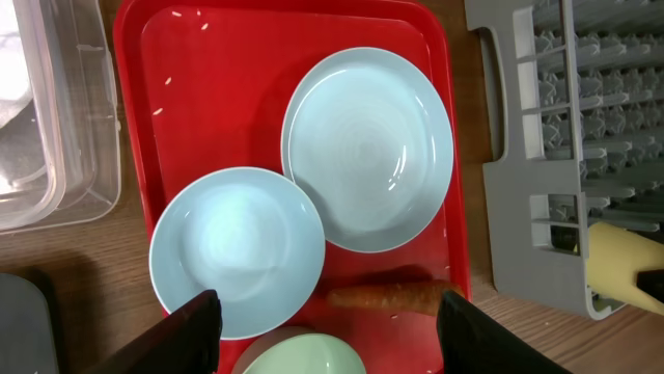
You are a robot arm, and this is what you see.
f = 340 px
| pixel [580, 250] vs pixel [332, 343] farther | pixel [580, 250] |
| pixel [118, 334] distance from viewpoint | 10 in |
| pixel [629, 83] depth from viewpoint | 19 in |
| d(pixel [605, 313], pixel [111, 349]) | 18 in |
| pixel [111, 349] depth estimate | 9 in |
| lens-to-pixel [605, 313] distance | 13 in |
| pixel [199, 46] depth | 10 in |
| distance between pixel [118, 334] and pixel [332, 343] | 6 in |
